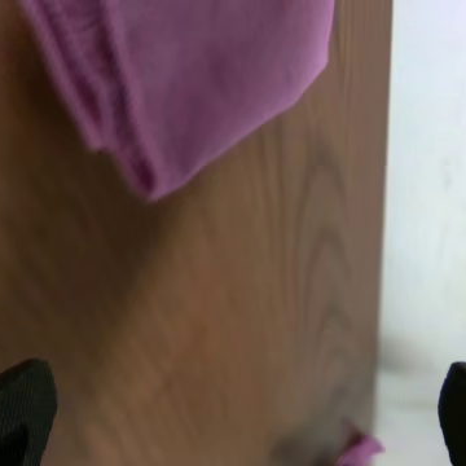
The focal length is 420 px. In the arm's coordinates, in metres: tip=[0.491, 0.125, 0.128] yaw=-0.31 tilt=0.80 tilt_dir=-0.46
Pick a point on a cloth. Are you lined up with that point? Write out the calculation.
Cloth: pixel (179, 71)
Spot straight below the gripper: (8, 186)
Gap right in the image ≈ 0.058 m
Gap up in the image ≈ 0.046 m
Image right, in the arm's axes = (cos(yaw), sin(yaw)) = (cos(-0.31), sin(-0.31)) = (0.952, -0.305)
Image up, in the arm's axes = (-sin(yaw), cos(yaw)) = (0.305, 0.952)
Move = gap right · image right + gap up · image up = 0.058 · (0.952, -0.305) + 0.046 · (0.305, 0.952) = (0.069, 0.026) m
New position = tip + move = (0.491, 0.125) + (0.069, 0.026) = (0.560, 0.151) m
Length of the move = √(0.069² + 0.026²) = 0.074 m
Lined up (within 0.02 m)? 0.074 ≥ 0.02, so no
